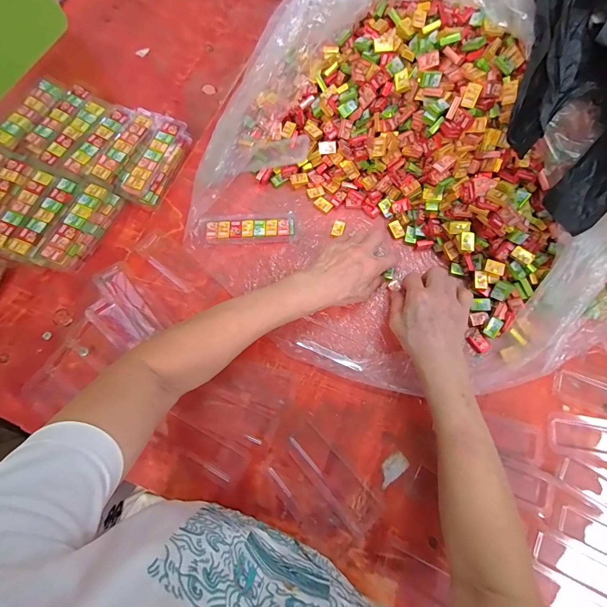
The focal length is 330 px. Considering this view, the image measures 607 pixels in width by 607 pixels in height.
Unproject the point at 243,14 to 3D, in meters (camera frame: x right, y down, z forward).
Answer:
(-0.115, -0.560, 0.600)

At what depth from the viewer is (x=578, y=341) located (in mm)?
427

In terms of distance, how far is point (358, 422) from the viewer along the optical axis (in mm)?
421

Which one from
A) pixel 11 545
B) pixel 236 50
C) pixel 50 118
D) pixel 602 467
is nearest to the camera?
pixel 11 545

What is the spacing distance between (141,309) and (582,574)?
60.4cm

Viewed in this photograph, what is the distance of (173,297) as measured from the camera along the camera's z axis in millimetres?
471

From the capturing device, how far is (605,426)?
1.318 feet

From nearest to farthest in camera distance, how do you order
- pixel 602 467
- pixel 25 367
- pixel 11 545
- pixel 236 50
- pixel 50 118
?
pixel 11 545 → pixel 602 467 → pixel 25 367 → pixel 50 118 → pixel 236 50

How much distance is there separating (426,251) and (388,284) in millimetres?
80

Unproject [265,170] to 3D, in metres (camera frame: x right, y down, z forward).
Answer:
(-0.057, -0.209, 0.499)

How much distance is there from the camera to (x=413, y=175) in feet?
1.493

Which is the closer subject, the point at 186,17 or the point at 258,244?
the point at 258,244

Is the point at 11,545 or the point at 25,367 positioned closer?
the point at 11,545

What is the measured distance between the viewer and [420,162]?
444 millimetres

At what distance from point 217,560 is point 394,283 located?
1.149 feet

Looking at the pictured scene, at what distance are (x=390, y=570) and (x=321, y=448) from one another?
144 millimetres

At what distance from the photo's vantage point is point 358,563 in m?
0.391

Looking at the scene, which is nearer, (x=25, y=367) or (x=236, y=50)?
(x=25, y=367)

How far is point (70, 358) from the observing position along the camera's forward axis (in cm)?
45.9

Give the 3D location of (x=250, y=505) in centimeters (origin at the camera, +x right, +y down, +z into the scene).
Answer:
(-5.9, 23.2, 40.5)

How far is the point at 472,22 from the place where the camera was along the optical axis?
38.0cm

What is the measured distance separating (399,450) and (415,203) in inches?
13.11

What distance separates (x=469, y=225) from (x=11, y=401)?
25.19 inches
